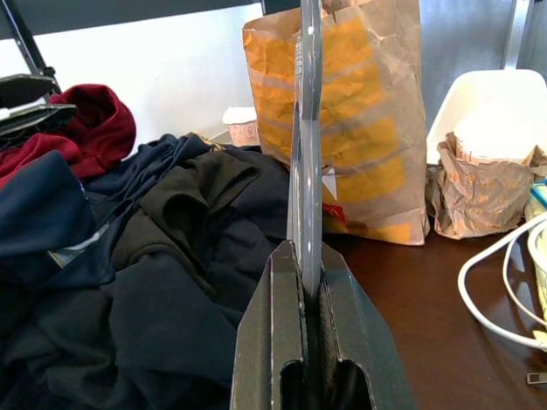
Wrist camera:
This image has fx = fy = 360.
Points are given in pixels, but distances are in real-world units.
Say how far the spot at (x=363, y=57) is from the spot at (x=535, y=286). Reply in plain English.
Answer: Somewhere around 28.3 centimetres.
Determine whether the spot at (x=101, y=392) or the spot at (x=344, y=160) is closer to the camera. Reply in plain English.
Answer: The spot at (x=101, y=392), it seems.
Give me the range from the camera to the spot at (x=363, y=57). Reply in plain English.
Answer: Roughly 33.0 centimetres.
